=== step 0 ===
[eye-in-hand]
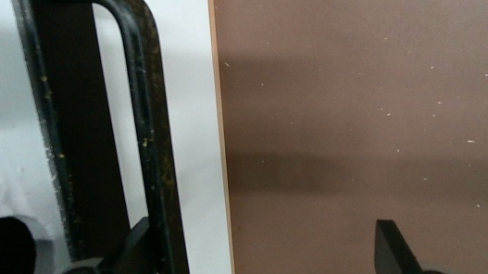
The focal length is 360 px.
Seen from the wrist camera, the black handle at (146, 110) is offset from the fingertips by 0.04 m left.
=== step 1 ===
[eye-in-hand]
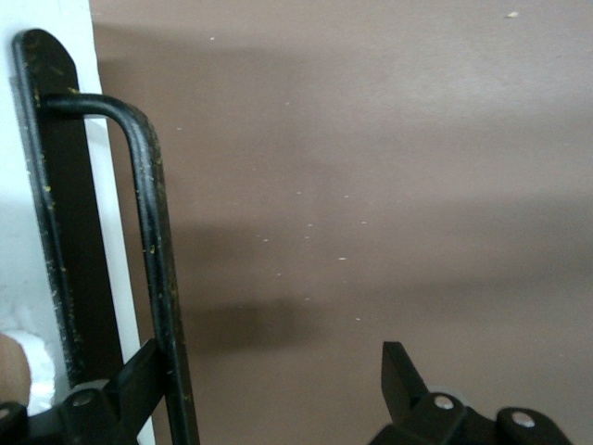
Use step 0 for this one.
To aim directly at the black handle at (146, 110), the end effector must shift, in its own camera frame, up.
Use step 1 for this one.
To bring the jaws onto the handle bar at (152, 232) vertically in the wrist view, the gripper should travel 0.06 m up.
